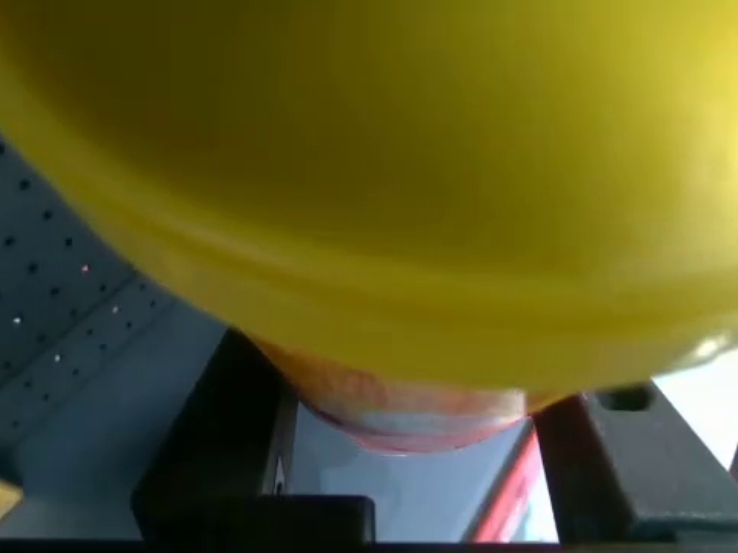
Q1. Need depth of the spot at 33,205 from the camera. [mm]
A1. 279mm

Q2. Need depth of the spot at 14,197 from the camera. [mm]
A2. 269mm

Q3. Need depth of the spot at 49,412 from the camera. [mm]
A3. 351mm

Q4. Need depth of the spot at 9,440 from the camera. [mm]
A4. 332mm

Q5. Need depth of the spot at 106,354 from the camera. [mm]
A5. 379mm

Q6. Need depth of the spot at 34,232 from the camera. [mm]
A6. 288mm

